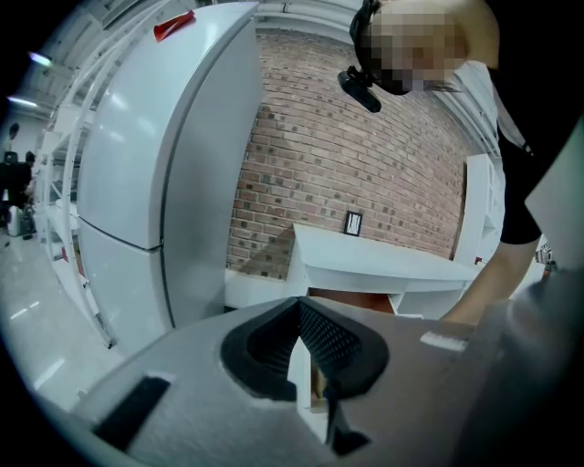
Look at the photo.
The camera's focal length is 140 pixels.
Work out how far the brick wall located at <365, 174> is from point <331, 180>. [inches] Use a full sentence.
The 3D distance between the brick wall located at <365, 174> and point <331, 180> comes to 10 in.
Work out how far point <375, 130> is from point <276, 275>. [inches] Use a full sentence.
The 3D distance between point <375, 130> and point <276, 275> comes to 49 in.
Work out how far point <297, 129> is from point <192, 151>. [inches] Use a full sentence.
The 3D distance between point <297, 129> and point <192, 151> comes to 27 in.
Work out how far point <359, 155> is from point <244, 304>. [inches] Use a full sentence.
The 3D distance between point <359, 155> and point <244, 304> comes to 52 in.
Is point <331, 180> more in the foreground than point <192, 151>?
No.
Range to the brick wall located at <365, 174>, in inches? Use a full sentence.
The estimated depth of the brick wall located at <365, 174> from the camera is 33 in.
How much distance separates the camera from point <276, 275>, in inches? Use a full sentence.
In camera coordinates, point <276, 275> has a depth of 35 in.
